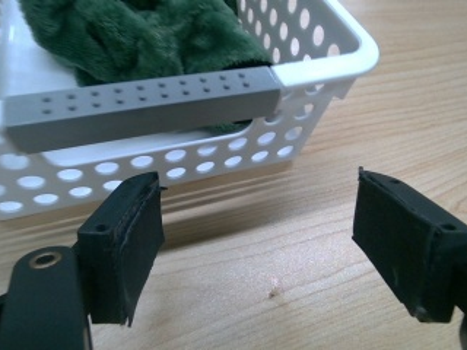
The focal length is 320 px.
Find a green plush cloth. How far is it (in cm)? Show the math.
Position in the image: (126, 40)
Endpoints: (38, 43), (257, 43)
Apparent size = 257 - 38 = 219 px
True size ≈ 10.1 cm
Depth = focal length · true size / apparent size = 320 · 10.1 / 219 = 14.8 cm
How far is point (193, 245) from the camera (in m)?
0.144
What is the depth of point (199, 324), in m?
0.127
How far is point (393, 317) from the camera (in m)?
0.136
